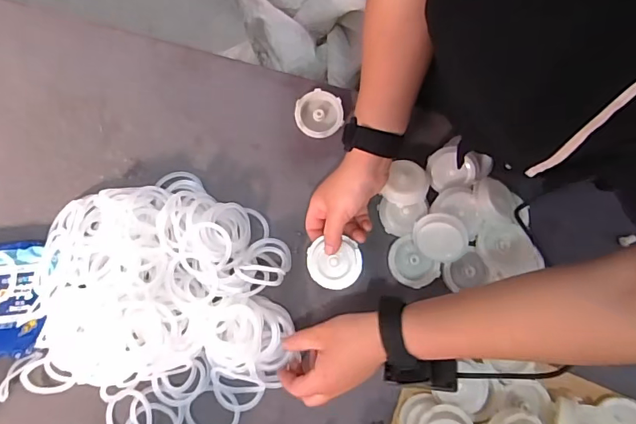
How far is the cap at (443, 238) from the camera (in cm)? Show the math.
Edges: (412, 238), (469, 238)
True size: about 6.3 cm
Apparent size = 469 - 412 = 57 px
Focal length: about 450 px
Depth = focal length * true size / apparent size = 450 * 6.3 / 57 = 49.7 cm
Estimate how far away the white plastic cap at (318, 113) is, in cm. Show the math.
Edges: (318, 88), (318, 139)
True size: about 6.4 cm
Apparent size = 139 - 88 = 51 px
Depth = focal length * true size / apparent size = 450 * 6.4 / 51 = 56.5 cm
